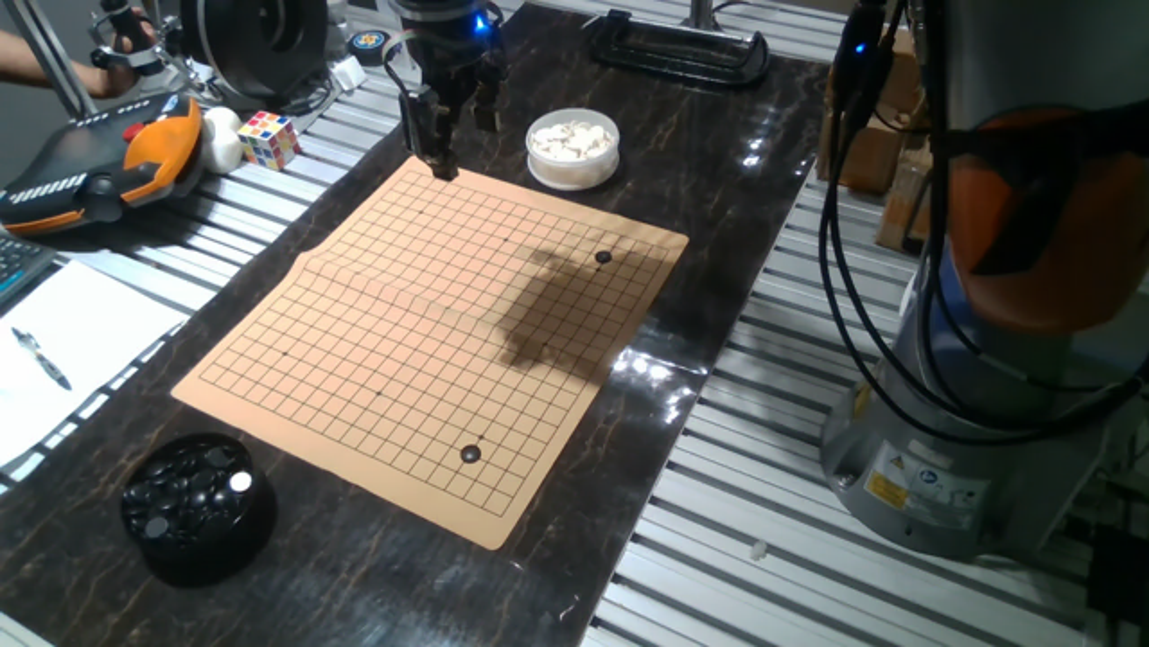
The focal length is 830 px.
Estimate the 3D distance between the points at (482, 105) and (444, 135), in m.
0.093
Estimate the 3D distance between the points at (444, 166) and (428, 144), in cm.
4.8
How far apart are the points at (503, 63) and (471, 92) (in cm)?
5.8
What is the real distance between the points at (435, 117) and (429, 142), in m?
0.031
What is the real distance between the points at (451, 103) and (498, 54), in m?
0.089
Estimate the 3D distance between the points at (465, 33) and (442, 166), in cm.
13.3
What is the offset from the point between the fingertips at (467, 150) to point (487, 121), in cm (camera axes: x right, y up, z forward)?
1.8, 3.4, 1.8
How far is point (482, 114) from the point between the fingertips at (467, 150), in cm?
4.5
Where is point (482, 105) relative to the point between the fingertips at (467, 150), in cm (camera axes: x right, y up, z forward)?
1.4, 4.7, 0.6
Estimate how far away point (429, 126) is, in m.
0.742
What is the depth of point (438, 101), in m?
0.765
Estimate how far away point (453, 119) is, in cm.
76.5
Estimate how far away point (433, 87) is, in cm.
73.8
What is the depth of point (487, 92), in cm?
83.0
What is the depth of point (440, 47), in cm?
71.3
